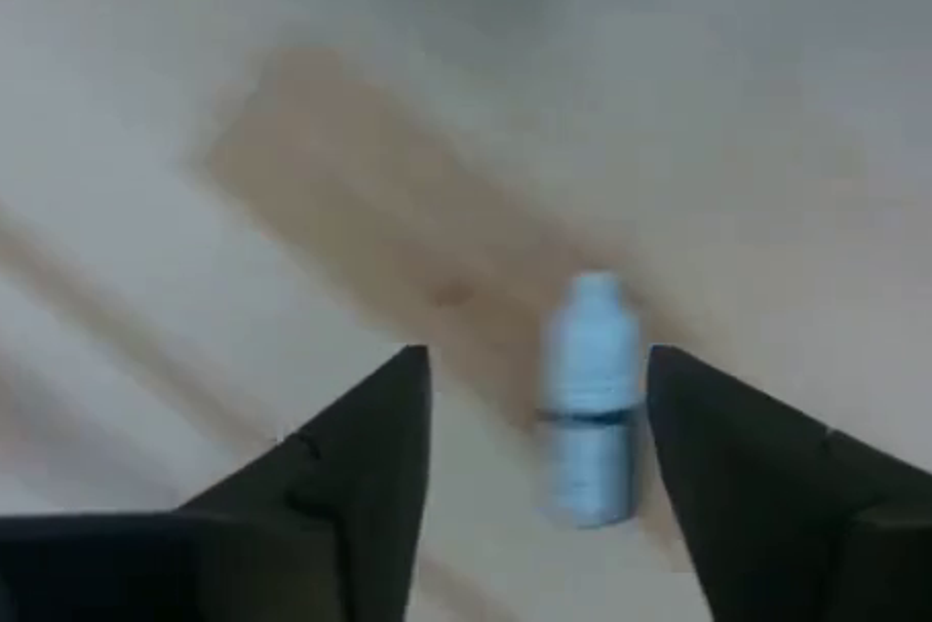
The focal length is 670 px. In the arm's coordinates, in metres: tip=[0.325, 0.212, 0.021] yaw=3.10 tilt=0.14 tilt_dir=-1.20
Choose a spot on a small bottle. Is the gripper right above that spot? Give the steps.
Small bottle: at (592, 395)
Where the gripper would land: (535, 308)
Offset right in the picture ≈ 0.010 m
Offset up in the picture ≈ -0.012 m
Picture right, in the arm's axes = (cos(yaw), sin(yaw)) = (cos(3.10), sin(3.10)) = (-0.999, 0.042)
Picture up, in the arm's axes = (-sin(yaw), cos(yaw)) = (-0.042, -0.999)
Move = offset right × picture right + offset up × picture up = 0.010 × (-0.999, 0.042) + (-0.012) × (-0.042, -0.999) = (-0.009, 0.012) m
New position = tip + move = (0.325, 0.212) + (-0.009, 0.012) = (0.316, 0.224) m
Length of the move = √((-0.009)² + 0.012²) = 0.015 m
Lined up (within 0.02 m)? 0.015 < 0.02, so yes
